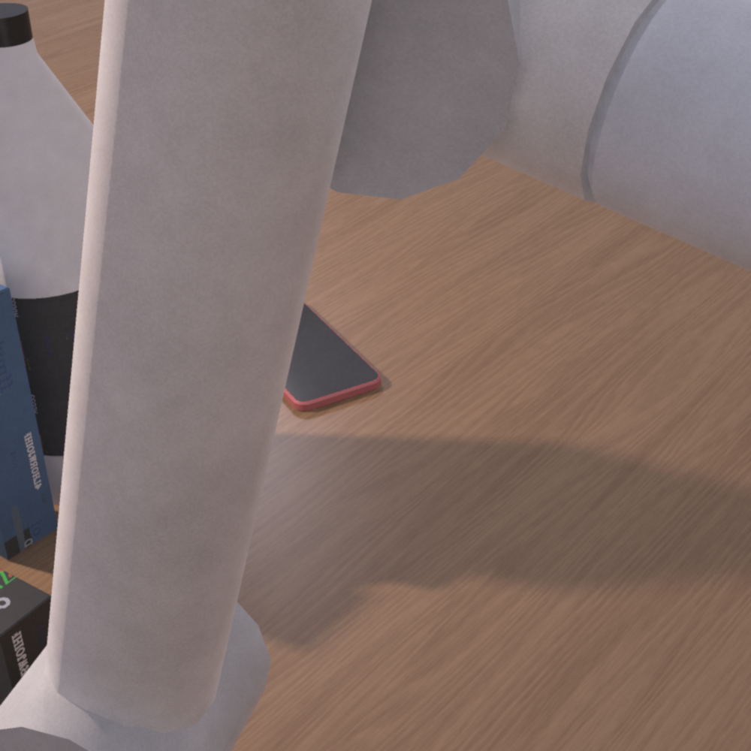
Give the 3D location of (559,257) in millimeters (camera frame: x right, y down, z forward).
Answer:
(163, -105, 1090)

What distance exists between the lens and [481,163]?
1.268m

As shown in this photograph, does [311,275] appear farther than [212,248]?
Yes

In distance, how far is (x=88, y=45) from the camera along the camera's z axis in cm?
161.7

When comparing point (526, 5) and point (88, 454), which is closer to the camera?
point (526, 5)

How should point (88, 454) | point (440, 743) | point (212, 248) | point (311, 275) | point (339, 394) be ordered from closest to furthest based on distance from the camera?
point (212, 248), point (88, 454), point (440, 743), point (339, 394), point (311, 275)

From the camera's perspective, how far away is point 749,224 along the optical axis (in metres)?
0.286

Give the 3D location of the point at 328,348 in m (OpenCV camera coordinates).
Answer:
(-0.036, -0.021, 0.951)

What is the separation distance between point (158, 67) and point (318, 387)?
0.637m

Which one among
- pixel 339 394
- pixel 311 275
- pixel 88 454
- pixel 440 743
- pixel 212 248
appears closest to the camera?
pixel 212 248

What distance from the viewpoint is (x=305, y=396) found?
0.895 meters

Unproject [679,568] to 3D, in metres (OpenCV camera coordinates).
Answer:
(0.184, 0.117, 0.746)

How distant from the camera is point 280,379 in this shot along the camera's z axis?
0.347 meters

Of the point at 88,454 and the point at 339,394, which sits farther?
the point at 339,394

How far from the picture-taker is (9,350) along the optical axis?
708mm

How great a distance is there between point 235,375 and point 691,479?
55.6cm

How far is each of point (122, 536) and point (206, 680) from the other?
0.082 metres

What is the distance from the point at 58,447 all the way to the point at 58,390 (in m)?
0.043

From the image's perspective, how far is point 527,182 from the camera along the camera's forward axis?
1.225 metres

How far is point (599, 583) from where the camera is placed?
28.97 inches

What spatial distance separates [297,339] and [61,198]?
0.299 m

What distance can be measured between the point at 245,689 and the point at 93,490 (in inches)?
5.46

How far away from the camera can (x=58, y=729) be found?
1.321ft
